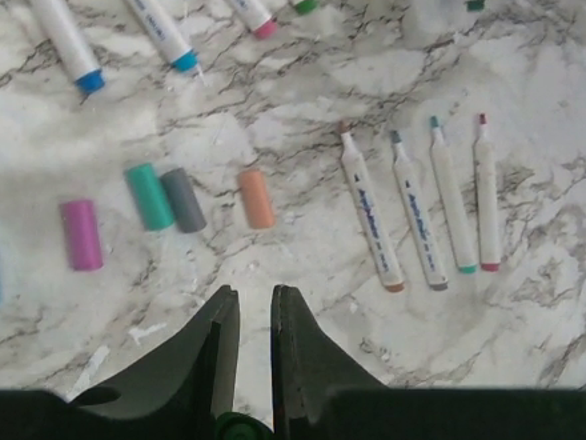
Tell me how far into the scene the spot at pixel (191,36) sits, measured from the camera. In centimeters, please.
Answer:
about 25.3 cm
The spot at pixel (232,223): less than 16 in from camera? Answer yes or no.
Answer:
yes
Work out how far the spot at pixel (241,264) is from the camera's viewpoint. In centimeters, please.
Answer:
about 27.6 cm
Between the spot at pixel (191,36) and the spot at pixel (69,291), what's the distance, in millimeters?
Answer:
about 132 mm
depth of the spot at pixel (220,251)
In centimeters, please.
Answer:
about 26.8 cm
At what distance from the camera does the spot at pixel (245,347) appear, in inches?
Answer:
about 11.0 in
